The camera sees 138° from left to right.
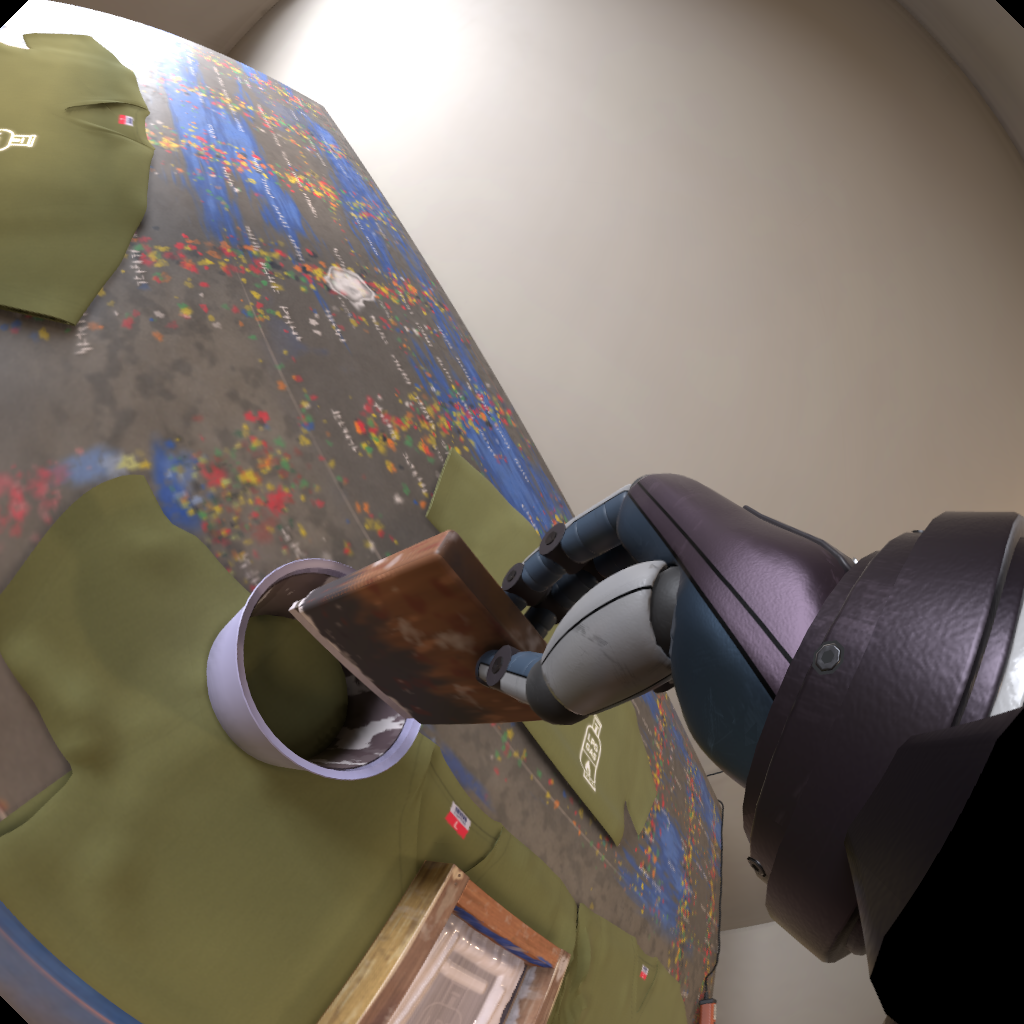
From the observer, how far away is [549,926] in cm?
30.2

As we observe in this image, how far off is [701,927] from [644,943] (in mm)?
417

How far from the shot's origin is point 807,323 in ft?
2.470

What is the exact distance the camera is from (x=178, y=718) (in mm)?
173

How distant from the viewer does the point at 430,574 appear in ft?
0.420

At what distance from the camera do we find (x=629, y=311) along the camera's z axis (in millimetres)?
886

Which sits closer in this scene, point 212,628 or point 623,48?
point 212,628

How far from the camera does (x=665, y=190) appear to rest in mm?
757

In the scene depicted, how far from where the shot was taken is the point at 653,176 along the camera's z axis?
75.2 centimetres

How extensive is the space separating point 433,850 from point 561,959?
20.2 cm

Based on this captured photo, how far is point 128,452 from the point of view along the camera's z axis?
20.8 centimetres

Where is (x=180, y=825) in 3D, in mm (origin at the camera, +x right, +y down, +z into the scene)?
(-184, 174, 137)

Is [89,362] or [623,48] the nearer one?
[89,362]

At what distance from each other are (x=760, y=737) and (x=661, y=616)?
3.2cm

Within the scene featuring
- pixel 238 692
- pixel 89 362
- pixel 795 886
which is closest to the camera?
pixel 795 886

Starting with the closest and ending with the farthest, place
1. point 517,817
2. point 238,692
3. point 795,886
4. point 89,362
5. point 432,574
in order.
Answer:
point 795,886 → point 432,574 → point 238,692 → point 89,362 → point 517,817

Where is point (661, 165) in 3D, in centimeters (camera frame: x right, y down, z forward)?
(35.8, -83.0, 73.5)

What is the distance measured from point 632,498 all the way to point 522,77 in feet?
4.393

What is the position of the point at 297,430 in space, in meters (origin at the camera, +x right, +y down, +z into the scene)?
(-0.205, -0.078, 0.365)

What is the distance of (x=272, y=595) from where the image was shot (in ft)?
0.752

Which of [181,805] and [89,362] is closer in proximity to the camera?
[181,805]

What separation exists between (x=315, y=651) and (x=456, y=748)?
176mm

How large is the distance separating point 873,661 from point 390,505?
44.5 centimetres
